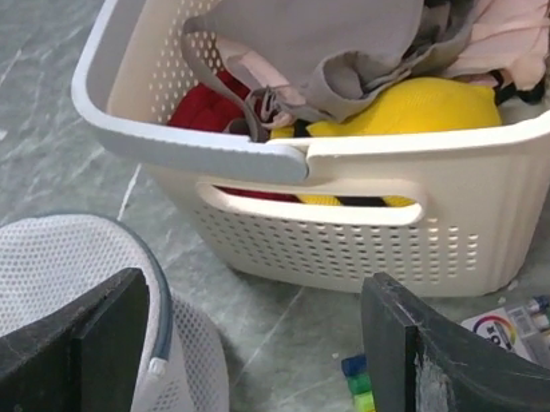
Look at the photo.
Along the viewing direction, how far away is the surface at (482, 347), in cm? 9.2 centimeters
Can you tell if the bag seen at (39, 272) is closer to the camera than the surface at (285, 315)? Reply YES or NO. YES
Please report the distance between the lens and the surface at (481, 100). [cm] 37.2 centimeters
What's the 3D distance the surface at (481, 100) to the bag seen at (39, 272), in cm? 29.2 centimeters
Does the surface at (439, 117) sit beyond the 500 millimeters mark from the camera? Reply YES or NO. NO
